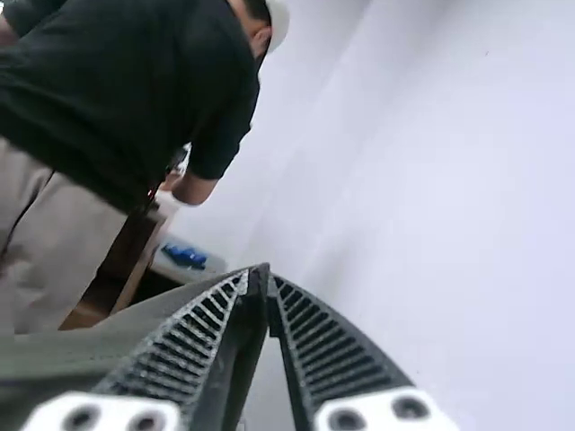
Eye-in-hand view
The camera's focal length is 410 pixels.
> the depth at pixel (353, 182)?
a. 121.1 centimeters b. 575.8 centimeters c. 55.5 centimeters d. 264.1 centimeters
a
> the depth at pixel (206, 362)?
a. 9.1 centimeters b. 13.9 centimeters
a
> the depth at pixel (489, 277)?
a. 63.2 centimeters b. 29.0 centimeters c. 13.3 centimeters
a
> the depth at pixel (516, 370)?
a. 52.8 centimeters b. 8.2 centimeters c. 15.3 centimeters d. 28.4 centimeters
a
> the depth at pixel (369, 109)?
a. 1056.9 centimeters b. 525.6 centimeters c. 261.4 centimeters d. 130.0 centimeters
d
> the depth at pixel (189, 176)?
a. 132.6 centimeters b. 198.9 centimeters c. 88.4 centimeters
c
